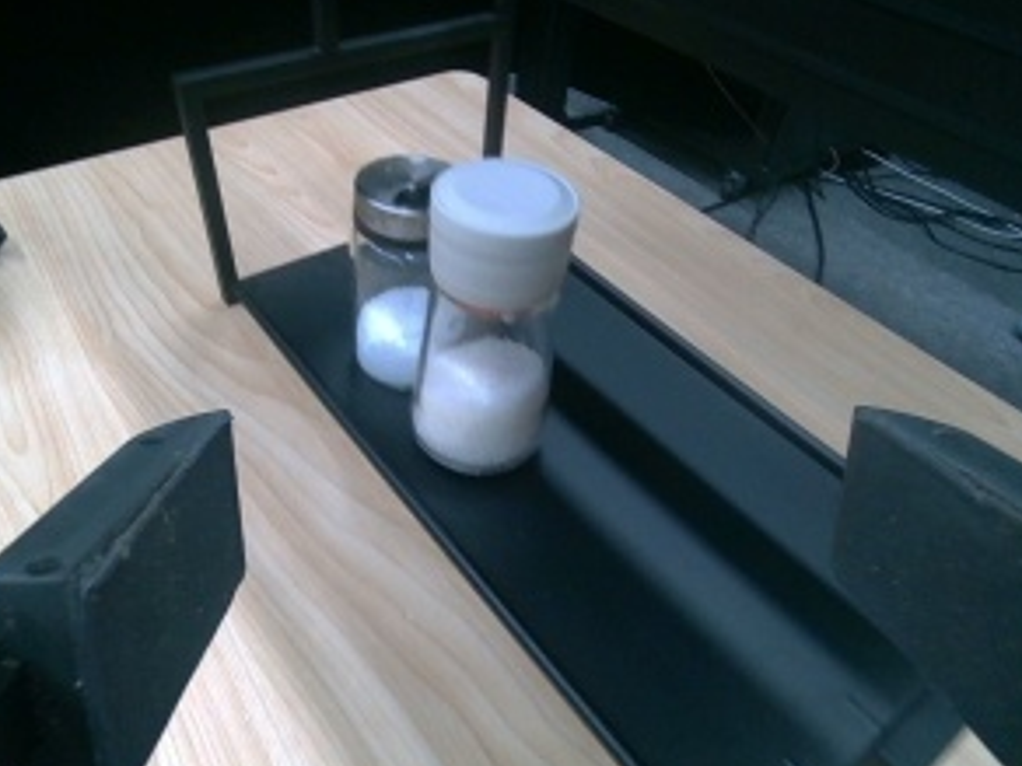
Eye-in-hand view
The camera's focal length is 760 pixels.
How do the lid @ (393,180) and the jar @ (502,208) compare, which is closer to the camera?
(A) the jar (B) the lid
A
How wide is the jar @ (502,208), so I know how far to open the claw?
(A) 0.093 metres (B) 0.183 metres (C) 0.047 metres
C
